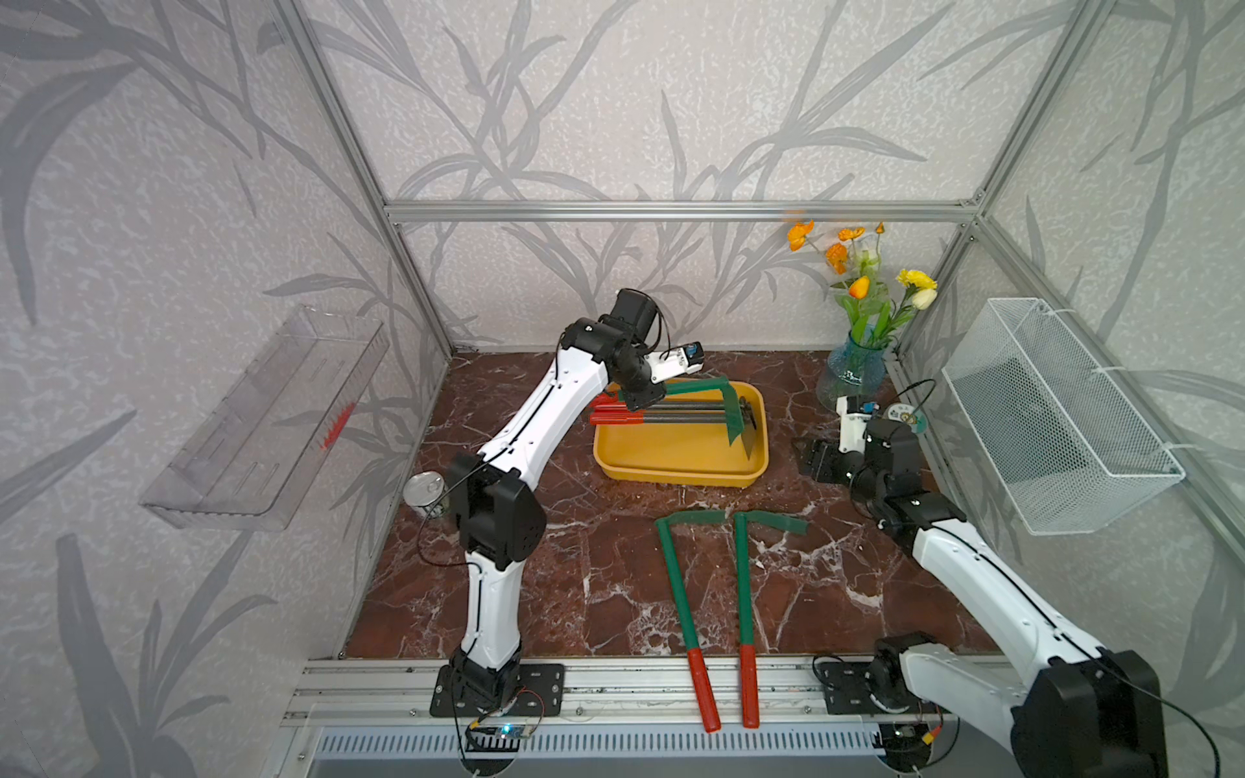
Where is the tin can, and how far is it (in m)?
(426, 491), 0.919 m
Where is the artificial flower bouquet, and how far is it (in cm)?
(874, 312), 95.8 cm
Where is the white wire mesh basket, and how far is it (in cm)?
(1087, 467), 60.8 cm
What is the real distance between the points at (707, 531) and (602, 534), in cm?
20.3
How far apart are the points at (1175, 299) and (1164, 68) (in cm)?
31.3
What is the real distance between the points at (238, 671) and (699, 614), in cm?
67.1
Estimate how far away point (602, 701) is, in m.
0.74
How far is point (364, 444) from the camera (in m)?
0.93
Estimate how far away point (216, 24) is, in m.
0.62
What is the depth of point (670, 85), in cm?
81.4
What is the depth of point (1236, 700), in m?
0.56
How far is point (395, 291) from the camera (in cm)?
104.7
